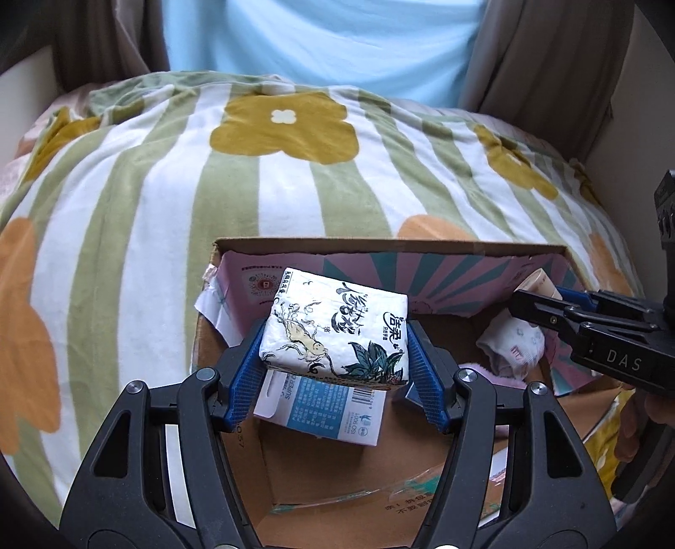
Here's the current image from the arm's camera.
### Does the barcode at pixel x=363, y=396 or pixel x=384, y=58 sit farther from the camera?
pixel x=384, y=58

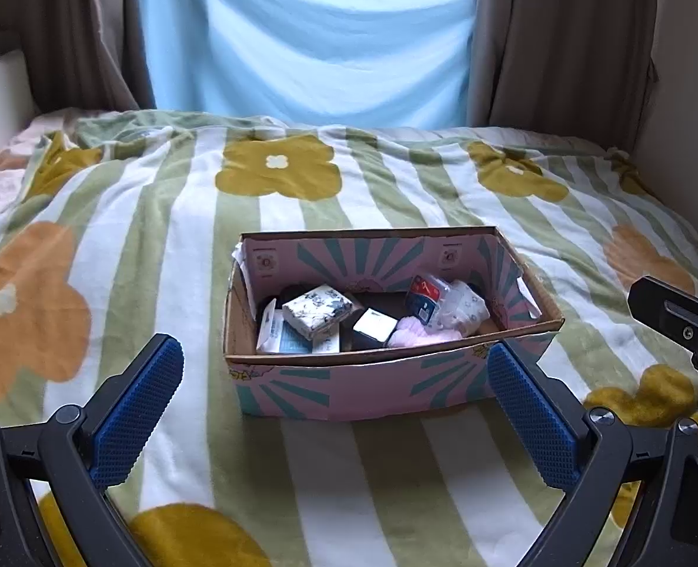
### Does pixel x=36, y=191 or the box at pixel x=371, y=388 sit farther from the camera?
pixel x=36, y=191

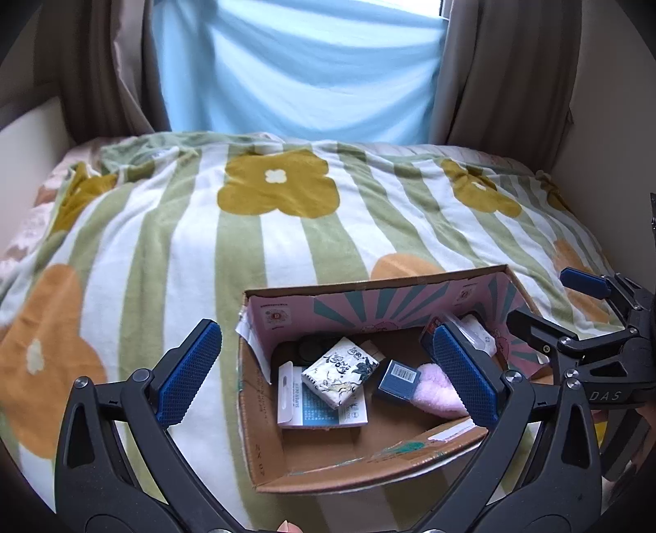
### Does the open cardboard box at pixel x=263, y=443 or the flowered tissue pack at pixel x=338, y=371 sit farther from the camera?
flowered tissue pack

